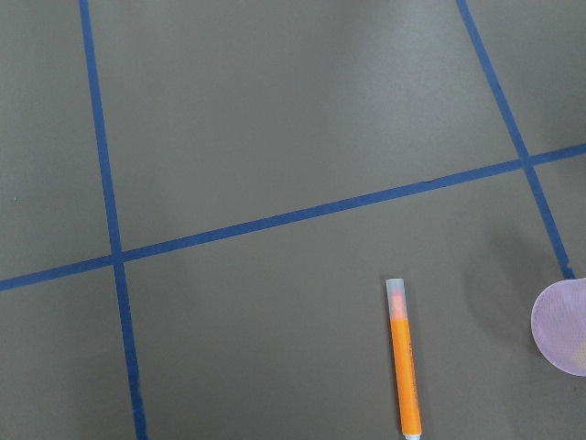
The distance from the camera to pixel x=230, y=366 comes out to 37.8cm.
Measured from the camera, pixel x=287, y=258 is 39.8cm away.
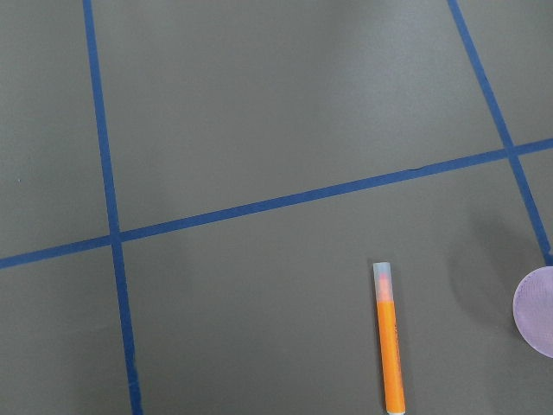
The distance from the camera to pixel x=170, y=293 comes out to 38.4cm.
Measured from the camera, pixel x=322, y=339 is 36.9cm away.
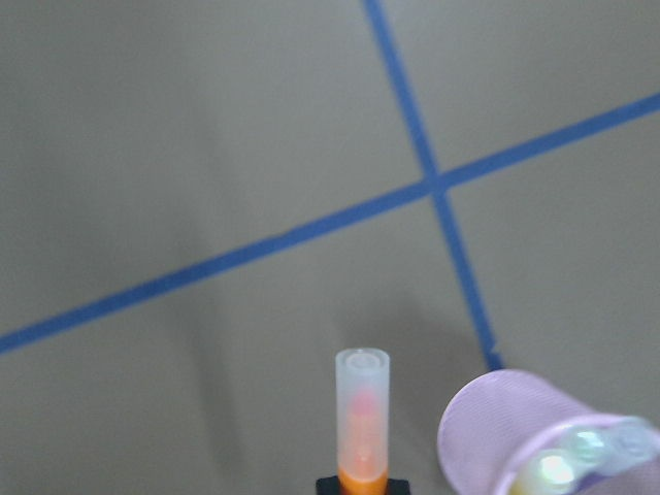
The distance from the camera to pixel x=351, y=480 comes out to 17.6cm.
Measured from the camera, pixel x=449, y=398 is 31.1cm away.
